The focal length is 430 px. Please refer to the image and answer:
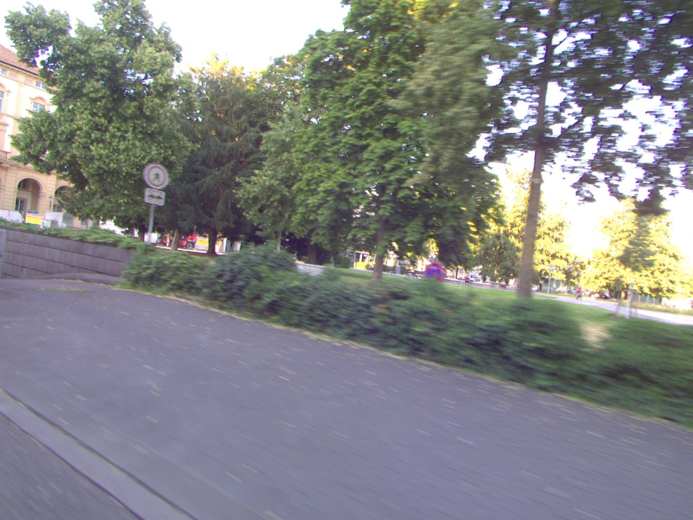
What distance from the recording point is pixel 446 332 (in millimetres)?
6432

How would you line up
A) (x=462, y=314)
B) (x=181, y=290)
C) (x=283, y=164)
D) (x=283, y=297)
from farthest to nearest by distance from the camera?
(x=283, y=164) > (x=181, y=290) > (x=283, y=297) > (x=462, y=314)

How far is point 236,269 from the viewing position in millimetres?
8818

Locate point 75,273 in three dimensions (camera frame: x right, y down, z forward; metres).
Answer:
(-8.38, 0.40, 13.74)

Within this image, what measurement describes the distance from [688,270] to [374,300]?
276 ft

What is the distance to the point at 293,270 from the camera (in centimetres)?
953

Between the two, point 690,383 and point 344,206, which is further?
point 344,206

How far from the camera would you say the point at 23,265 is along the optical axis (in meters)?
16.0

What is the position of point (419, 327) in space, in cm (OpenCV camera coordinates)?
(112, 100, 647)

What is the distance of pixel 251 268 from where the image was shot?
29.1 ft

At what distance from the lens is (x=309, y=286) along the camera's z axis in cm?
806

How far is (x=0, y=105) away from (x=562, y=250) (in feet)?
274

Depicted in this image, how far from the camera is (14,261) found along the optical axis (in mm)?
16485

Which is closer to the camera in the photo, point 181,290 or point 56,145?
point 181,290

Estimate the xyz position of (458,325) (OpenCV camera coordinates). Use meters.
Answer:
(1.70, 0.96, 6.37)

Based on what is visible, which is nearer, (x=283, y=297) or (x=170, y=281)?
(x=283, y=297)

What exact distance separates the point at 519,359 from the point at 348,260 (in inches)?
2308

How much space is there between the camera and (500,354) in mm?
5984

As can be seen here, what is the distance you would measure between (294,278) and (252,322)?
1.12 m

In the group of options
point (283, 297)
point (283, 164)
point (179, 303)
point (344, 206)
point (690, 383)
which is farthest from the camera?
point (283, 164)

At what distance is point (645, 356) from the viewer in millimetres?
5060

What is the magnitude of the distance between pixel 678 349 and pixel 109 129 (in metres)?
22.9

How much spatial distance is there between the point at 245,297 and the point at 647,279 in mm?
81182
